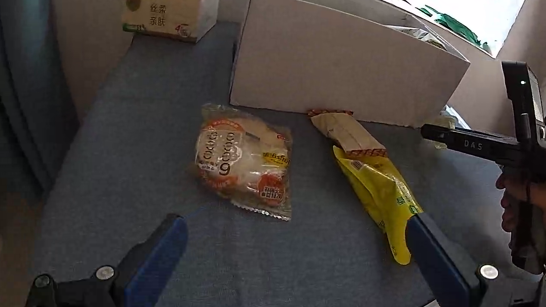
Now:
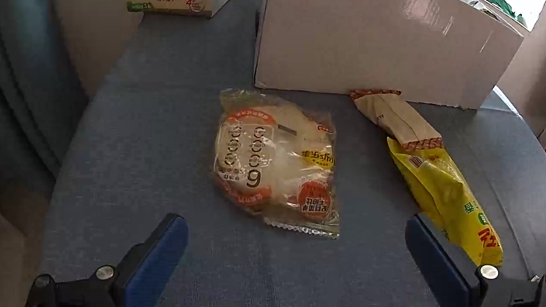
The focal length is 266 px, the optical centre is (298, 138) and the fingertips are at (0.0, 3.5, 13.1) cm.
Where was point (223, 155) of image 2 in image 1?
[202, 152]
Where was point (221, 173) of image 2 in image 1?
[200, 164]
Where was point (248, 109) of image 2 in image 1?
[223, 119]
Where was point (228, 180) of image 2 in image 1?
[205, 169]
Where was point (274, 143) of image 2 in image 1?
[242, 145]
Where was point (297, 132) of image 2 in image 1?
[260, 138]
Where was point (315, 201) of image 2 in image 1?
[271, 190]
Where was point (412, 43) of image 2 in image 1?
[367, 72]
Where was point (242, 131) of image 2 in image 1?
[217, 135]
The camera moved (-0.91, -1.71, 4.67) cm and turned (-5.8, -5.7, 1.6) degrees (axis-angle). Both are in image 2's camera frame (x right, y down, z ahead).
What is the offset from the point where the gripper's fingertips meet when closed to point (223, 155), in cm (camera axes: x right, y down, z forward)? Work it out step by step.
Same point in image 1: (202, 152)
Lens distortion: small
With the camera's turn undone = (202, 152) rotated by (5.8, 5.7, -1.6) degrees = (231, 127)
Shift in y = 127 − 155 = -28 px
Pixels from centre = 127 − 138 = -11 px
Depth = (focal length × move down − pixels from centre × move ahead) ÷ shift = (266 × (-1.71) − (-11) × 4.67) ÷ (-28) = (-454.86 − (-51.37)) ÷ (-28) = -403.49 ÷ (-28) = 14.4 cm
Right of the camera = (x − centre x) × depth ÷ focal length = (223 − 298) × 14.4 ÷ 266 = -4.1 cm
Down from the camera = (y − centre y) × depth ÷ focal length = (155 − 138) × 14.4 ÷ 266 = 0.9 cm
From the fingertips = (right, down, depth) − fingertips = (-4.1, 0.9, 14.4) − (0.0, 3.5, 13.1) = (-4.1, -2.6, 1.3) cm
Between the fingers? no
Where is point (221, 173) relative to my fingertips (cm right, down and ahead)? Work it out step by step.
Same point in image 1: (200, 164)
Lens distortion: small
With the camera's turn undone = (200, 164) rotated by (5.8, 5.7, -1.6) degrees = (230, 139)
Shift in y = 139 − 173 = -34 px
Pixels from centre = 139 − 138 = 1 px
Depth = (focal length × move down − pixels from centre × move ahead) ÷ shift = (266 × (-1.71) − 1 × 4.67) ÷ (-34) = (-454.86 − 4.67) ÷ (-34) = -459.53 ÷ (-34) = 13.5 cm
Right of the camera ≈ -4.1 cm
Down from the camera ≈ 1.8 cm
From the fingertips = (right, down, depth) − fingertips = (-4.1, 1.8, 13.5) − (0.0, 3.5, 13.1) = (-4.1, -1.7, 0.4) cm
Between the fingers? maybe
